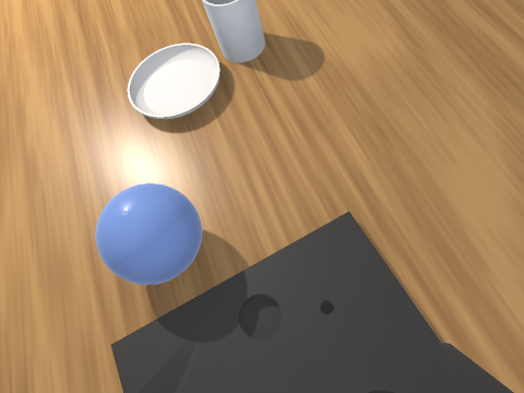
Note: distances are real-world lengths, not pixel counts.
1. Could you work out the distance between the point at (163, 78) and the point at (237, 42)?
0.069 m
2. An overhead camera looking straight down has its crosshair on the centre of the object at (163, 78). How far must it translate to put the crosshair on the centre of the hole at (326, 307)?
0.205 m
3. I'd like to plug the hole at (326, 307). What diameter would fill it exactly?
0.007 m
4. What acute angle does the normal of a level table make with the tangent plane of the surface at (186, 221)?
24 degrees
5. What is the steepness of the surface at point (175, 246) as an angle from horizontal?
64 degrees
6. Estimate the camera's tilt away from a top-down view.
29 degrees
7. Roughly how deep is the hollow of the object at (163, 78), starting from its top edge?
0.009 m
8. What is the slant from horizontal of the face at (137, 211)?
11 degrees
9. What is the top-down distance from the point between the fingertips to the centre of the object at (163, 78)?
0.223 m
